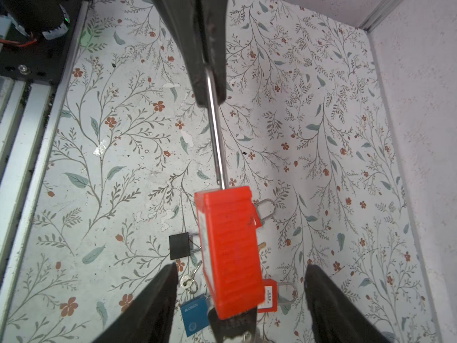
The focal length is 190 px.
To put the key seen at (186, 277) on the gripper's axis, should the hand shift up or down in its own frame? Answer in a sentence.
In the gripper's frame, pointing straight at the key seen at (186, 277) requires the gripper to move down.

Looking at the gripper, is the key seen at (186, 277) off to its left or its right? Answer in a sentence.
The key seen at (186, 277) is positioned to the gripper's left.

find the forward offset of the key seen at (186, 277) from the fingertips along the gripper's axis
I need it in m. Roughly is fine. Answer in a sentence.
The forward distance from the fingertips along the approach axis to the key seen at (186, 277) is 0.12 m.

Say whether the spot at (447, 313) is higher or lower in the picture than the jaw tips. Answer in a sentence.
In the picture, the spot at (447, 313) appears lower than the jaw tips.

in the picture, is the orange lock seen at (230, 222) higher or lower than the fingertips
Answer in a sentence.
The orange lock seen at (230, 222) is higher in the picture.

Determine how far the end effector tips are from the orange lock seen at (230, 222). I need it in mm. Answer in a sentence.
Measured at the fingertips, my distance to the orange lock seen at (230, 222) is 34 mm.

